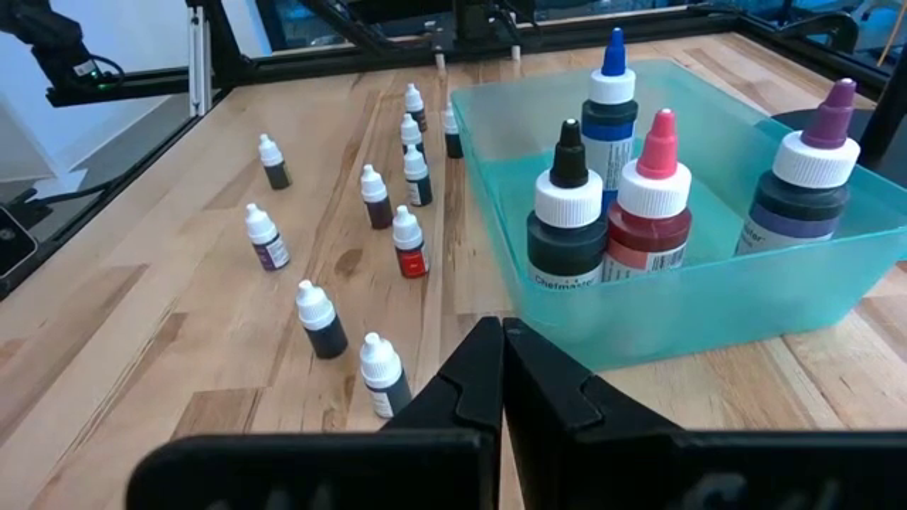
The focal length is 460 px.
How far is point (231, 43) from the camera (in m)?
0.644
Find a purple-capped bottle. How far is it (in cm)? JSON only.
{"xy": [801, 197], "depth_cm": 19.1}
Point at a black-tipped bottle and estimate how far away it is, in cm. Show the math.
Position in the image: (564, 221)
Opposite edges: (534, 204), (600, 204)
Span in the image = 600 − 534 = 66 px
True span ≈ 2.6 cm
Depth = focal length × true span ÷ span in the image = 460 × 2.6 ÷ 66 = 18.1 cm
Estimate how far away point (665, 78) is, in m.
0.371
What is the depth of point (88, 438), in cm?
22.7
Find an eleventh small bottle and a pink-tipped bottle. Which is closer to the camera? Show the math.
Eleventh small bottle: pixel (265, 238), depth ≈ 30.5 cm
Pink-tipped bottle: pixel (649, 218), depth ≈ 18.2 cm
Depths: 18.2 < 30.5
Closer to the camera: pink-tipped bottle
